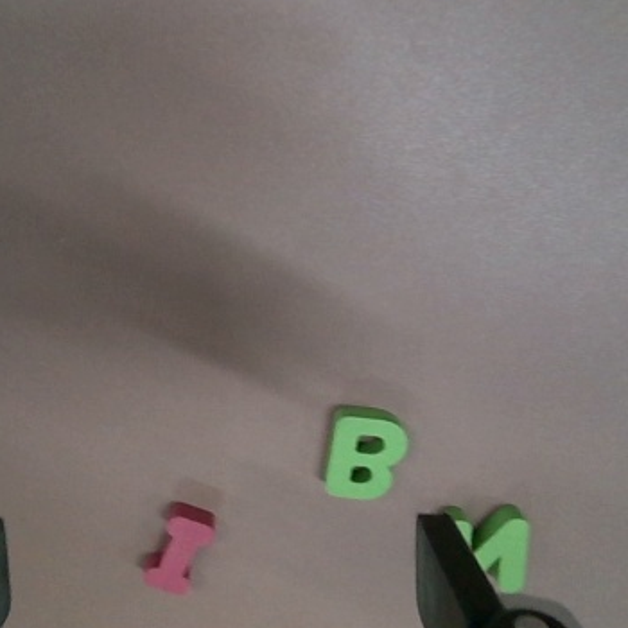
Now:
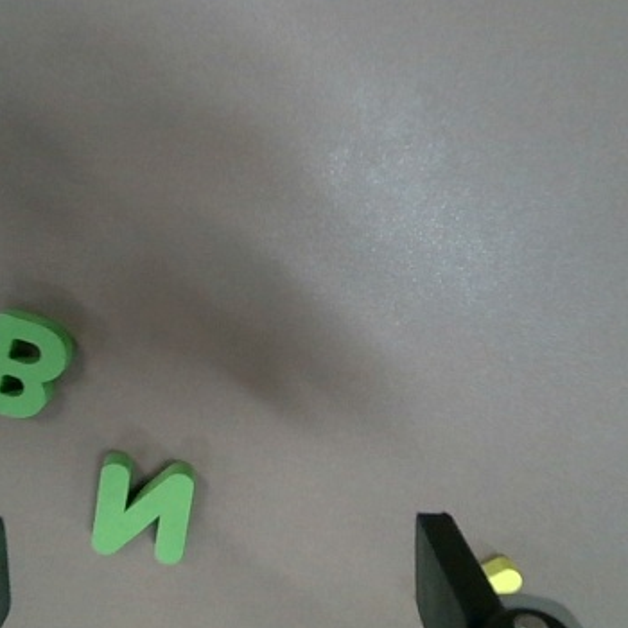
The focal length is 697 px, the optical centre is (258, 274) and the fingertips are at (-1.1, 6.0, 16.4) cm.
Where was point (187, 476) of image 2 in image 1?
[520, 518]
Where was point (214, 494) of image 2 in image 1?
[543, 527]
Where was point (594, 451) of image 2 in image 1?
out of view
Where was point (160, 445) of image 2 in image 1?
[486, 495]
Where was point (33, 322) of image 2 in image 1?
[375, 418]
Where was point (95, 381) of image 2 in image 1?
[425, 453]
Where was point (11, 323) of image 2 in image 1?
[356, 423]
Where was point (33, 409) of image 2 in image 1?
[382, 490]
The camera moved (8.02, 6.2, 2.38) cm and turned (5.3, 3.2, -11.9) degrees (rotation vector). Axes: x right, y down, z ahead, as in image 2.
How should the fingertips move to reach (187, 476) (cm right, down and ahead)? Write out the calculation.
Match in image 1: (520, 518)
Lens distortion: small
With the camera's turn undone = (520, 518) rotated by (-5.3, -3.2, 11.9) degrees = (423, 634)
Disparity in x = 423 − 187 = 236 px
Pixels from centre = 423 − 258 = 165 px
Depth = (focal length × move right − pixels from centre × move ahead) ÷ disparity = (697 × 8.02 − 165 × 2.38) ÷ 236 = (5589.94 − 392.7) ÷ 236 = 5197.24 ÷ 236 = 22.0 cm
Right of the camera = (x − centre x) × depth ÷ focal length = (187 − 258) × 22.0 ÷ 697 = -2.2 cm
Down from the camera = (y − centre y) × depth ÷ focal length = (476 − 274) × 22.0 ÷ 697 = 6.4 cm
Offset = (right, down, depth) − fingertips = (-2.2, 6.4, 22.0) − (-1.1, 6.0, 16.4) = (-1.1, 0.4, 5.6) cm
Between the fingers? no
